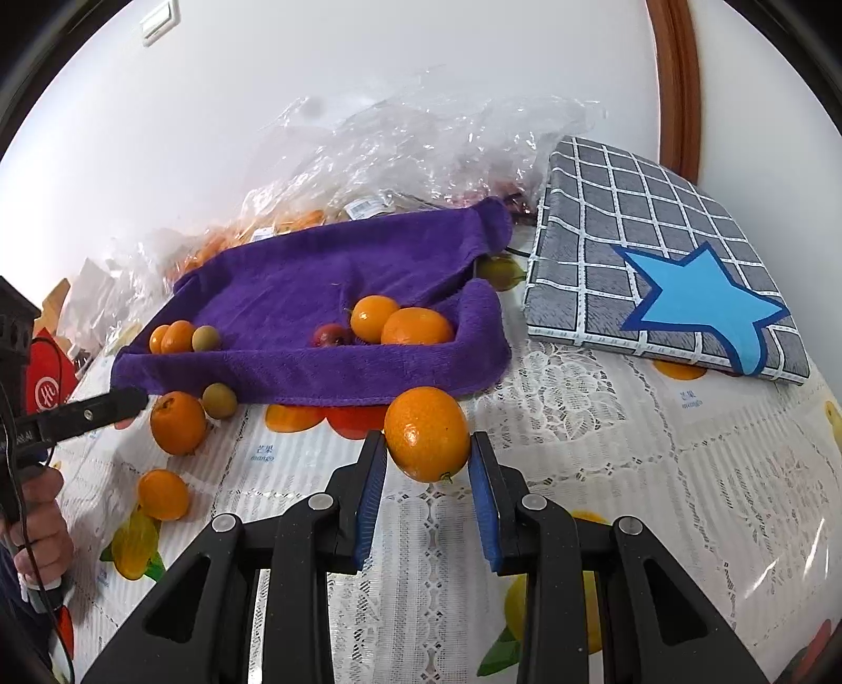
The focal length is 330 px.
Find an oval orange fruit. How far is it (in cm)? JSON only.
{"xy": [425, 426], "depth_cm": 10.8}
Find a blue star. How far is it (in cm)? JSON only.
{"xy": [694, 295], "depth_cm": 17.2}
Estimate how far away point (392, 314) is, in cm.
18.6
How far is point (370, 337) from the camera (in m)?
0.20
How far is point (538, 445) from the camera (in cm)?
14.4
